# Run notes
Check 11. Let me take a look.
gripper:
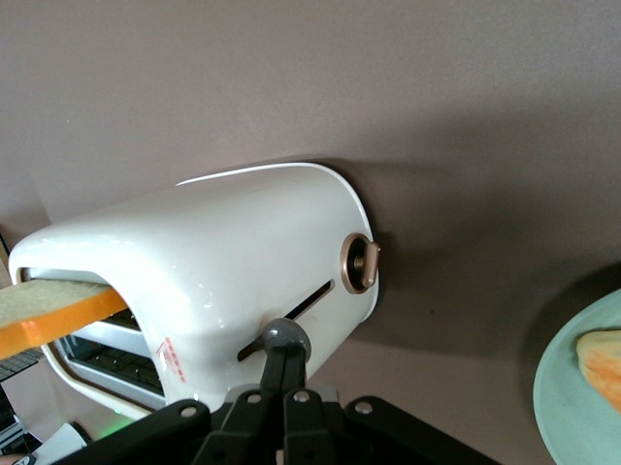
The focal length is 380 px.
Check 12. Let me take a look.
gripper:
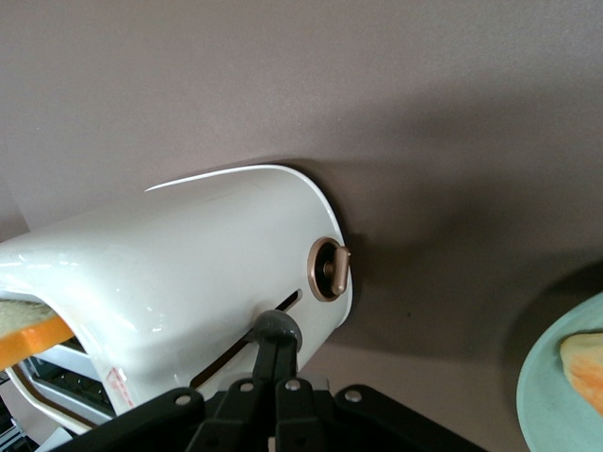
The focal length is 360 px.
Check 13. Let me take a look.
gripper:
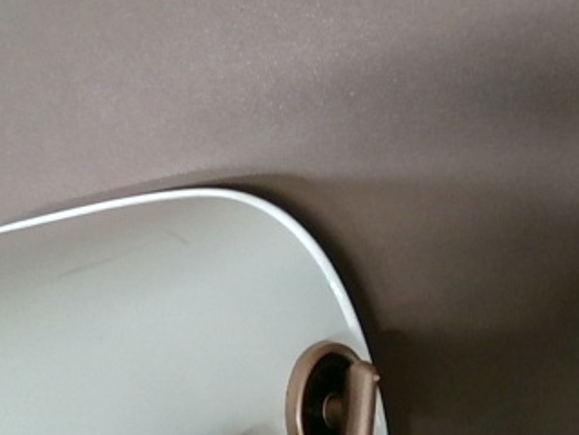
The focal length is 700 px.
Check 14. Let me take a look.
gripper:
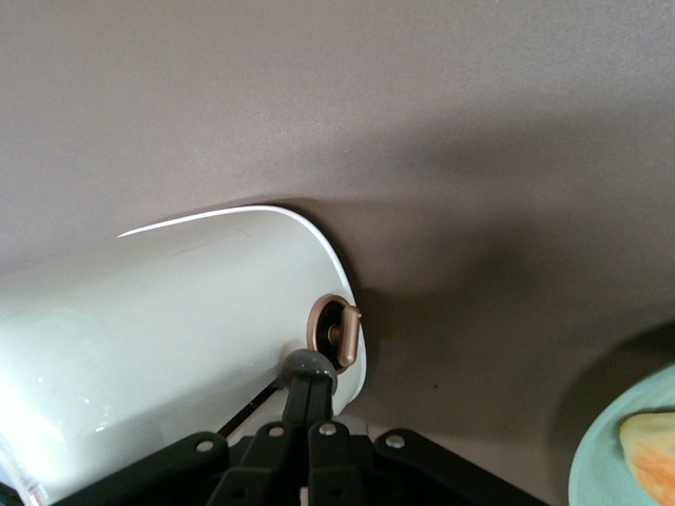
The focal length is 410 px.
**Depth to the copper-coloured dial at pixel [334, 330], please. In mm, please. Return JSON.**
{"result_mm": 202}

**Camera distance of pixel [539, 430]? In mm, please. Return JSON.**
{"result_mm": 212}

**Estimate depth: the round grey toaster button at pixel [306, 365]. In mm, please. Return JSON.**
{"result_mm": 163}

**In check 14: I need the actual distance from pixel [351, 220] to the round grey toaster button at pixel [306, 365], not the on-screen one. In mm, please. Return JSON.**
{"result_mm": 92}

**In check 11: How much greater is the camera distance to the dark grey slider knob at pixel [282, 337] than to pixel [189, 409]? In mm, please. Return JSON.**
{"result_mm": 58}

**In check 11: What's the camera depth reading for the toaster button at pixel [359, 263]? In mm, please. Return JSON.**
{"result_mm": 242}

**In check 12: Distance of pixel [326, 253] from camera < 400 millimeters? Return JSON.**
{"result": true}

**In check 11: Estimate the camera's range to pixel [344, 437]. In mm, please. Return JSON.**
{"result_mm": 82}

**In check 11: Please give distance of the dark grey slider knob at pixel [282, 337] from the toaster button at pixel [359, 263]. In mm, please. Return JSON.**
{"result_mm": 94}

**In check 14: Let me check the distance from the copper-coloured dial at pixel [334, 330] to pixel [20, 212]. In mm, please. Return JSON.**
{"result_mm": 406}

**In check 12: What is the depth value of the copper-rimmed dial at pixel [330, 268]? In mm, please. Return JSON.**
{"result_mm": 224}

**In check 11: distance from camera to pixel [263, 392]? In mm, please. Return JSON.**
{"result_mm": 114}

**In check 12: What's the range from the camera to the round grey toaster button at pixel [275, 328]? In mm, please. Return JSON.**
{"result_mm": 162}

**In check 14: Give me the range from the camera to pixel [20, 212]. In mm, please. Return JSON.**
{"result_mm": 421}

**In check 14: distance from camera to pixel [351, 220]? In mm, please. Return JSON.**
{"result_mm": 227}

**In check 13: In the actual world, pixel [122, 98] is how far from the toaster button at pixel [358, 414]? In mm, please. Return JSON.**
{"result_mm": 150}

